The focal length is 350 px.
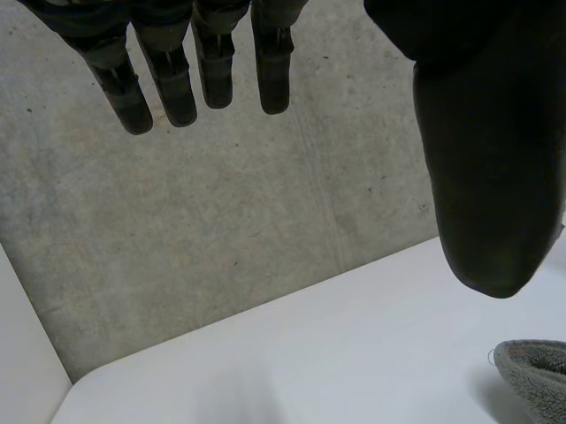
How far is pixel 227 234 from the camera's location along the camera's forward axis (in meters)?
0.674

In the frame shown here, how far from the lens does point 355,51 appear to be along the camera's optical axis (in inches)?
26.38

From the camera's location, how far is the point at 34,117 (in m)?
0.572

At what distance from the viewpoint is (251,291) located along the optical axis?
703 mm

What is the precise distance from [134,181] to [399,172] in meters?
0.524

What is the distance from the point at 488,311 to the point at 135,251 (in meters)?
0.584

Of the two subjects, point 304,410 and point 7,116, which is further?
point 7,116

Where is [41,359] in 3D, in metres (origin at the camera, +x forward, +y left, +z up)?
(0.585, 0.413, -0.246)

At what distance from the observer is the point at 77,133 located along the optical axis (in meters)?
0.589

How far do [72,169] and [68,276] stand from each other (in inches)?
7.68

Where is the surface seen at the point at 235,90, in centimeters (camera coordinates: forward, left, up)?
(63.2, 8.8, 22.7)

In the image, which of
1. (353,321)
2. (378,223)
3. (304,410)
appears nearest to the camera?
(304,410)

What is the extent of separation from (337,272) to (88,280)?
48.3 cm

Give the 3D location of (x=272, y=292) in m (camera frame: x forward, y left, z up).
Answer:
(0.713, 0.023, -0.160)

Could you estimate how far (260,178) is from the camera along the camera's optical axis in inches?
26.36

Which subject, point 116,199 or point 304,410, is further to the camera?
point 116,199

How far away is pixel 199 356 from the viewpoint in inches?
23.11

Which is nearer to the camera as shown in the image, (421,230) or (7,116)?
(7,116)

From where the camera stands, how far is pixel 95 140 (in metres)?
0.596

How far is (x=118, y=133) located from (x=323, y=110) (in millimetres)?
378

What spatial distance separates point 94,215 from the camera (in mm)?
616

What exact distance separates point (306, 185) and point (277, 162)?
0.248 ft

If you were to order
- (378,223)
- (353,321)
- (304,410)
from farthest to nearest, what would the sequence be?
(378,223)
(353,321)
(304,410)
